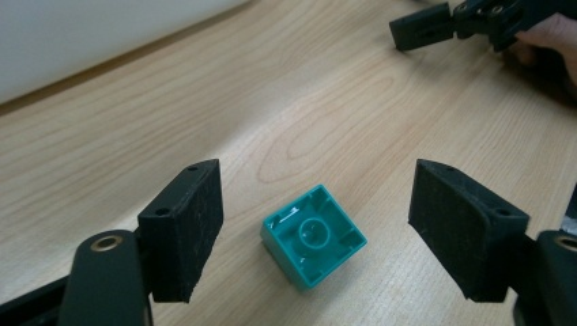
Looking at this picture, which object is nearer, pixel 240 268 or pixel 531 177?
pixel 240 268

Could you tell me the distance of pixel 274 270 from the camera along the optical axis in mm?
131

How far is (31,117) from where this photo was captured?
0.145 meters

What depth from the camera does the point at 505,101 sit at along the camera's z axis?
8.72 inches

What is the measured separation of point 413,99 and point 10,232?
0.227 meters

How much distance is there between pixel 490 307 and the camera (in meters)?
0.141

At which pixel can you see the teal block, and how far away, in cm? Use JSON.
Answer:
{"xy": [313, 237], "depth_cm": 12.5}

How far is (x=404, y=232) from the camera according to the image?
0.152 meters

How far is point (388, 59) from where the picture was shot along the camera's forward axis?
219 mm

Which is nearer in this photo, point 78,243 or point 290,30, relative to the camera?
point 78,243

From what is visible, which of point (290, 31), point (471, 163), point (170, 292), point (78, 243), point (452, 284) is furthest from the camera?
point (290, 31)

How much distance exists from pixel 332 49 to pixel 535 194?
0.529 ft

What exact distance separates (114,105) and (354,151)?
0.134 meters

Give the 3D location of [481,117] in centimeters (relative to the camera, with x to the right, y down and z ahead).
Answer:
(13.6, -3.3, 20.7)

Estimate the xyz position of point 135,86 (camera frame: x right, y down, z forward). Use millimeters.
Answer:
(-86, -44, 165)

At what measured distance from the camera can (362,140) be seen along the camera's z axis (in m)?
0.177

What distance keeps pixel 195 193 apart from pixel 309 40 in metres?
0.170

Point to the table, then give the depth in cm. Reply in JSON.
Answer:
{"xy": [204, 102], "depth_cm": 16.8}

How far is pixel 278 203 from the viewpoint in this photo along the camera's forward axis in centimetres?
14.7
